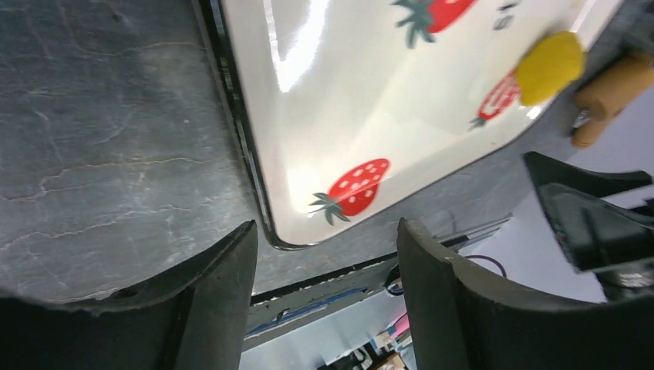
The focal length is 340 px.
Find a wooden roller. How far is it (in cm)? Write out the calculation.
Location: (621, 84)
Endpoints: (593, 80), (622, 109)
Span in pixels = √((622 − 593)² + (109 − 80)²) = 41 px
Real span ≈ 4.2 cm
Distance = focal length × real span ÷ span in pixels = 340 × 4.2 ÷ 41 = 34.8 cm
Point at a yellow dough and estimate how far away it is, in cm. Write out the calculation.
Location: (552, 65)
Endpoints: (534, 46), (560, 90)
Span in pixels = √((560 − 534)² + (90 − 46)²) = 51 px
Real span ≈ 3.6 cm
Distance = focal length × real span ÷ span in pixels = 340 × 3.6 ÷ 51 = 24.0 cm
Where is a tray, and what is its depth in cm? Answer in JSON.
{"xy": [373, 92], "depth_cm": 17.3}
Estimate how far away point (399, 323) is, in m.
0.953
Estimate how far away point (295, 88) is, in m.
0.143
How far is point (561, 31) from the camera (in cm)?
23.1
